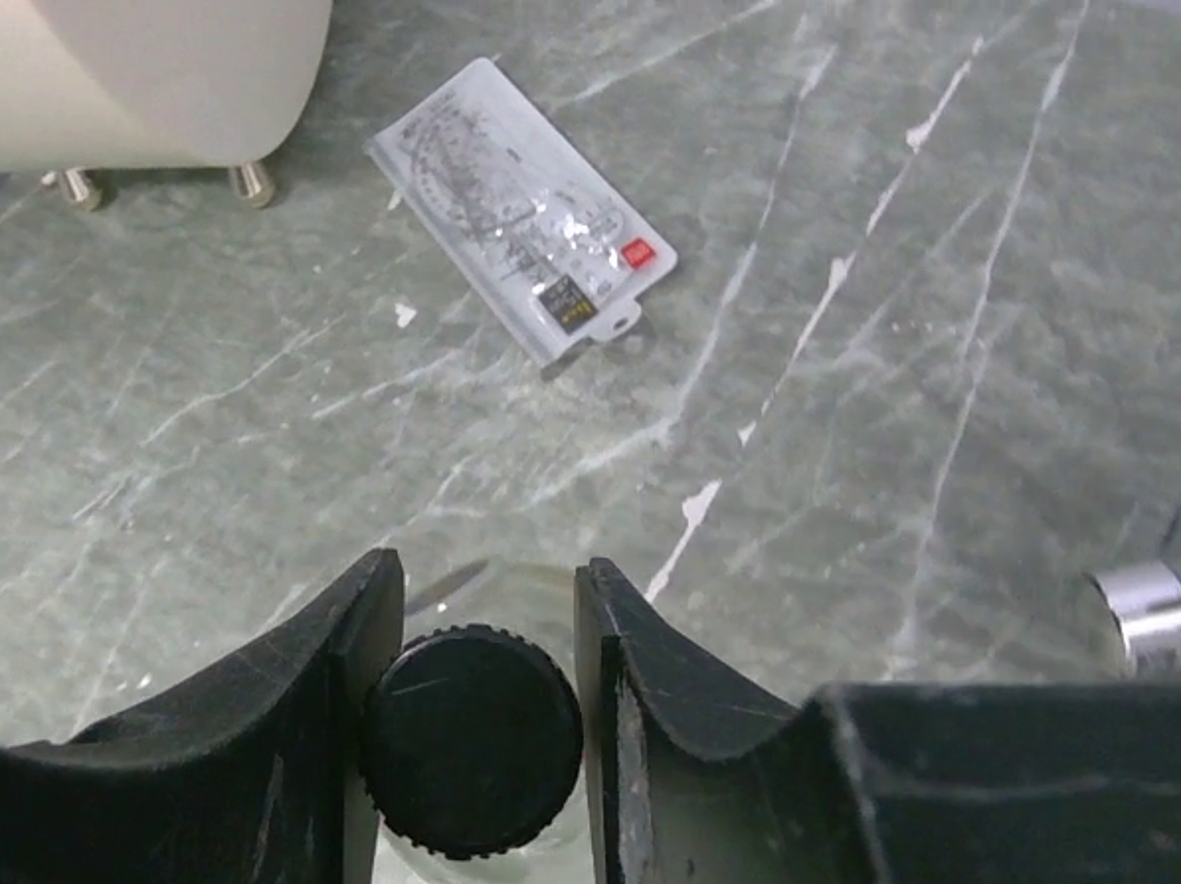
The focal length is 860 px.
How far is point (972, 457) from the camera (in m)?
0.335
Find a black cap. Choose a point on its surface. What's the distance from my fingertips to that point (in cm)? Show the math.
Where the fingertips would meet: at (490, 579), depth ≈ 14.9 cm
Black cap: at (469, 716), depth ≈ 11.6 cm
Ahead = object depth − fingertip depth = 11.6 − 14.9 = -3.3 cm
Right of the fingertips ≈ -0.2 cm
Down from the fingertips ≈ 1.5 cm
Total distance = √(ahead² + right² + down²) = √((-3.3)² + (-0.2)² + 1.5²) = 3.6 cm
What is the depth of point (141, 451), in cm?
45.8
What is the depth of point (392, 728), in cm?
11.6
